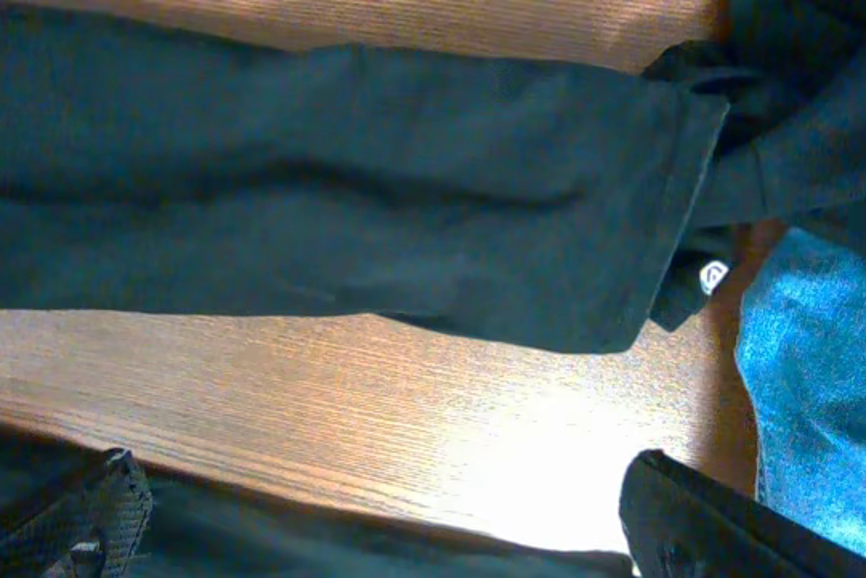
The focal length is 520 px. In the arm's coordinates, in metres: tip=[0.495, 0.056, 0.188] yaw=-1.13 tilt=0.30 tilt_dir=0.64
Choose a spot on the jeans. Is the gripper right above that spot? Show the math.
Jeans: pixel (820, 329)
Spot straight below the gripper: (404, 307)
Gap right in the image ≈ 0.192 m
Gap up in the image ≈ -0.003 m
Image right, in the arm's axes = (cos(yaw), sin(yaw)) = (cos(-1.13), sin(-1.13)) = (0.427, -0.904)
Image up, in the arm's axes = (-sin(yaw), cos(yaw)) = (0.904, 0.427)
Move = gap right × image right + gap up × image up = 0.192 × (0.427, -0.904) + (-0.003) × (0.904, 0.427) = (0.079, -0.175) m
Goal = tip + move = (0.495, 0.056) + (0.079, -0.175) = (0.574, -0.119) m
Length of the move = √(0.079² + (-0.175)²) = 0.192 m
Lined up (within 0.02 m)? 0.192 ≥ 0.02, so no
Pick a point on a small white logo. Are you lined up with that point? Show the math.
Small white logo: pixel (716, 270)
Spot straight below the gripper: (404, 307)
Gap right in the image ≈ 0.157 m
Gap up in the image ≈ 0.021 m
Image right, in the arm's axes = (cos(yaw), sin(yaw)) = (cos(-1.13), sin(-1.13)) = (0.427, -0.904)
Image up, in the arm's axes = (-sin(yaw), cos(yaw)) = (0.904, 0.427)
Move = gap right × image right + gap up × image up = 0.157 × (0.427, -0.904) + 0.021 × (0.904, 0.427) = (0.086, -0.133) m
Goal = tip + move = (0.495, 0.056) + (0.086, -0.133) = (0.581, -0.077) m
Length of the move = √(0.086² + (-0.133)²) = 0.158 m
Lined up (within 0.02 m)? 0.158 ≥ 0.02, so no
